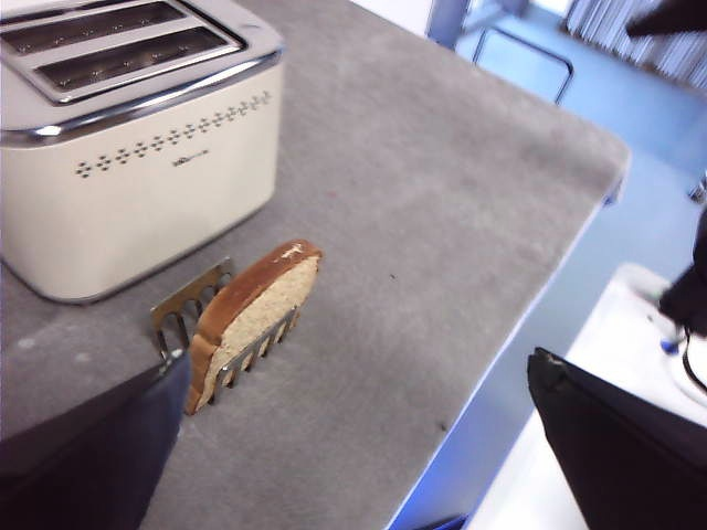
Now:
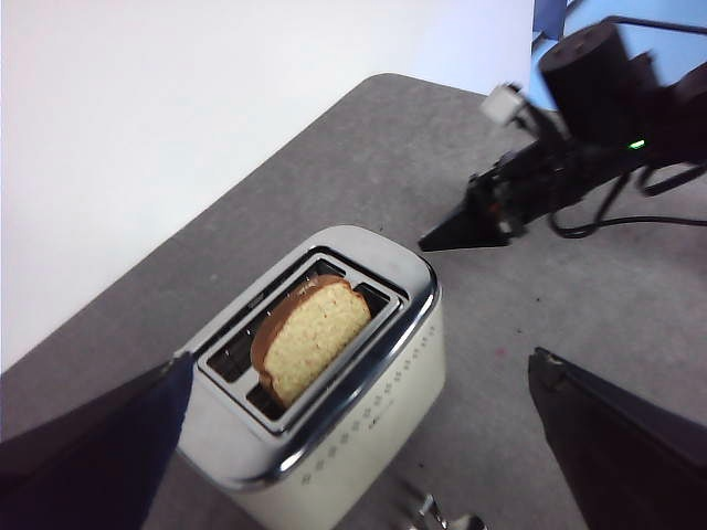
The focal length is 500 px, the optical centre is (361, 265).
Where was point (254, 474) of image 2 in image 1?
[17, 127]
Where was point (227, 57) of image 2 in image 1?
out of view
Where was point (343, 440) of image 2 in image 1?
[137, 150]
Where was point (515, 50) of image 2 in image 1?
[409, 18]
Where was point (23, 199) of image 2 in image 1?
out of view
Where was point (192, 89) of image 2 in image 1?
out of view
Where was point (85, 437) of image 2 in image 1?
on the gripper
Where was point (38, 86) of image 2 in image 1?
out of view
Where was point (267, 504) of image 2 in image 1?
[25, 184]
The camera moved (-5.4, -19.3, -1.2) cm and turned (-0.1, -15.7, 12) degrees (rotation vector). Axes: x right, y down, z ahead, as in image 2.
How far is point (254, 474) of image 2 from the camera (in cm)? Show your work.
Same point in image 1: (17, 127)
Lens distortion: small
With the camera's turn undone = (17, 127) rotated by (0.1, 15.7, -12) degrees = (172, 196)
Disparity in y = 196 − 474 = -278 px
Pixels from centre = 196 − 265 = -69 px
Depth = (focal length × move down − pixels from centre × move ahead) / disparity = (500 × (-19.3) − (-69) × (-1.2)) / (-278) = (-9650 − 82.8) / (-278) = -9732.8 / (-278) = 35.0 cm
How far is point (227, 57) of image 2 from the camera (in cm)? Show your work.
Same point in image 1: out of view, so can't triangulate
Depth by eye ≈ 75.1 cm
